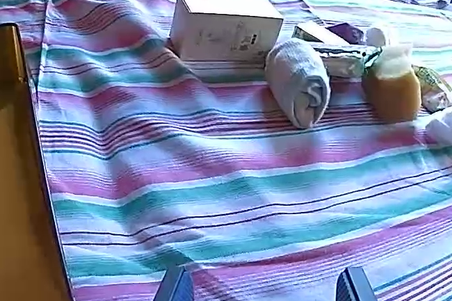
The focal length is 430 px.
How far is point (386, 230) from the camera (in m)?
0.29
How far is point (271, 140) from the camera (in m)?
0.34
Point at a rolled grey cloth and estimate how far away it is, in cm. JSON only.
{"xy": [297, 82], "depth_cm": 32.8}
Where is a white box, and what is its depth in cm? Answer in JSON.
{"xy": [229, 26], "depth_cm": 38.4}
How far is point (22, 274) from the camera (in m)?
0.21
